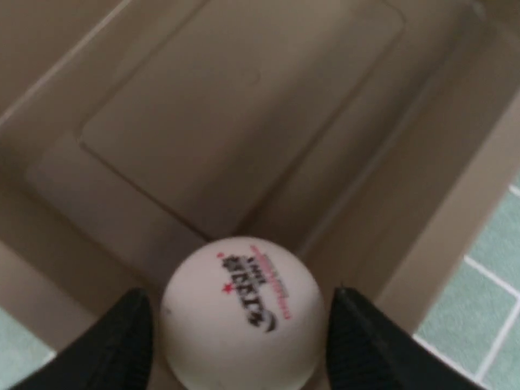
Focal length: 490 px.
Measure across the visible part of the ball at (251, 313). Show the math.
Real size ≈ 3.7 cm
Edge pixels: (160, 313), (325, 313)
Size in pixels = 325 - 160 = 165 px
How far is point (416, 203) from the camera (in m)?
0.163
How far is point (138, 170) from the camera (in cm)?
24.0
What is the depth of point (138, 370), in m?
0.102
